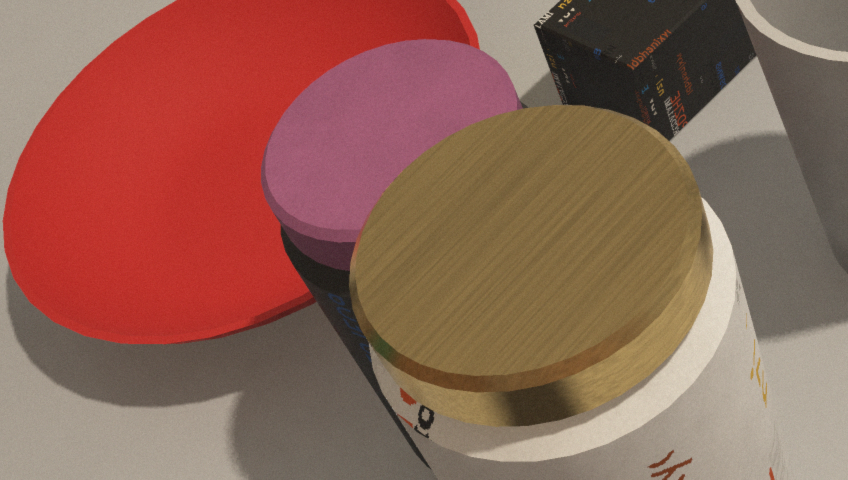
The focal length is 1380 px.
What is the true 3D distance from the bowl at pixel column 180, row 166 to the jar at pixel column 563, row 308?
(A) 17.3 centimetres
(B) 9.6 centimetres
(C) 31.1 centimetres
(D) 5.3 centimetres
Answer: C
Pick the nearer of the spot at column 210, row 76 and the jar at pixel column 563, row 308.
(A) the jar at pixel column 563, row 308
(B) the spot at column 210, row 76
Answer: A
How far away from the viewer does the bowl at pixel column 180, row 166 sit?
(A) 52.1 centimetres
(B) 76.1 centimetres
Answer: A
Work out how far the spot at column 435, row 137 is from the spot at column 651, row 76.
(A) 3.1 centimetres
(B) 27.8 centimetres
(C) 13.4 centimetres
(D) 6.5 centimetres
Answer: C
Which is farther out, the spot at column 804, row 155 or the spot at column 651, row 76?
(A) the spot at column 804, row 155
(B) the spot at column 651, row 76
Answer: B
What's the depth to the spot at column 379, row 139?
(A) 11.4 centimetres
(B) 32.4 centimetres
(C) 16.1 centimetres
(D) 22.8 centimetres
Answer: B
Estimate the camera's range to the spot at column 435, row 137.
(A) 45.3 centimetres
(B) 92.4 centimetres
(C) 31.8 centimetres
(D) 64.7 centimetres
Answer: C
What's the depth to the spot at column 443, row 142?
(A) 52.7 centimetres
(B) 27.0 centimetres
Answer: B
